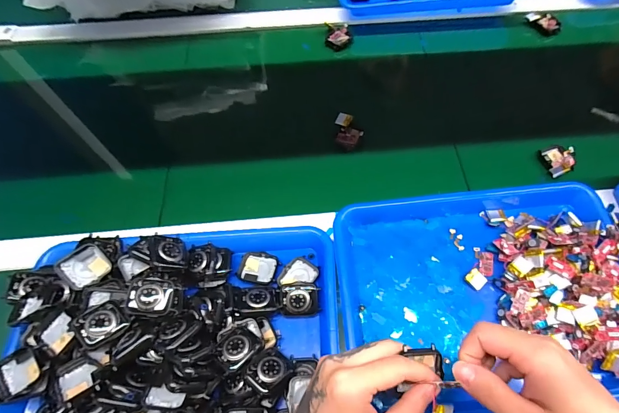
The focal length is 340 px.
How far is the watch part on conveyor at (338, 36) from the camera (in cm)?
59.2
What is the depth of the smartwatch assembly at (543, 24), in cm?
61.5
